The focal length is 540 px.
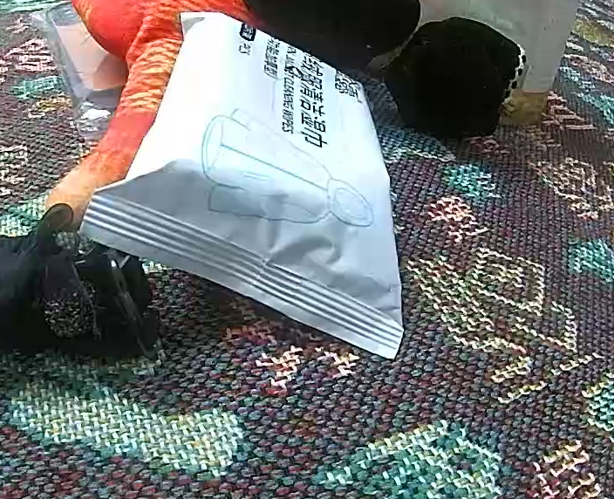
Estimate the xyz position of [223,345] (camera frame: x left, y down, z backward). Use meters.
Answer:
(0.021, 0.025, -0.136)

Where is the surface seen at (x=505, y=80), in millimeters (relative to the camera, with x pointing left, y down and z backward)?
(-81, -71, -203)

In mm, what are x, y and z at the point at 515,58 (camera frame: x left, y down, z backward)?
(-86, -81, -200)

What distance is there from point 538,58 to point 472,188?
87mm

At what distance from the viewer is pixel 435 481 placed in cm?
11.5

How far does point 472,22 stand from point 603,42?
1.136ft

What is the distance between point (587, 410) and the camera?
0.14 m

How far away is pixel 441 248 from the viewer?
17.5cm

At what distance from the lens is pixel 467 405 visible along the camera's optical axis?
132 millimetres

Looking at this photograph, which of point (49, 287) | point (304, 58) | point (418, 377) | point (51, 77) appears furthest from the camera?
point (51, 77)

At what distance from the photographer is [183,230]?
4.81 inches

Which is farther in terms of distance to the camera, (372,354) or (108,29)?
(108,29)

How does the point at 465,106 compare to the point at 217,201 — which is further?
the point at 465,106

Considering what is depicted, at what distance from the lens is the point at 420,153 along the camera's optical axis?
218 mm

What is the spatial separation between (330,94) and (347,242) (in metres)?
0.07

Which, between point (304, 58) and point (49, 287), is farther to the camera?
point (304, 58)

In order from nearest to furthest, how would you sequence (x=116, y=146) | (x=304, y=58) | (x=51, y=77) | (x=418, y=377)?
(x=418, y=377)
(x=116, y=146)
(x=304, y=58)
(x=51, y=77)

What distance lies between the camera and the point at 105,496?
10.2cm

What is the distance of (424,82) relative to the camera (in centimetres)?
20.7

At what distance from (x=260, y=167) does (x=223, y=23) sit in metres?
0.08

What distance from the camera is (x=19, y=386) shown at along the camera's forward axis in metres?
0.12

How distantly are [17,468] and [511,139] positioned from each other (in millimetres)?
239
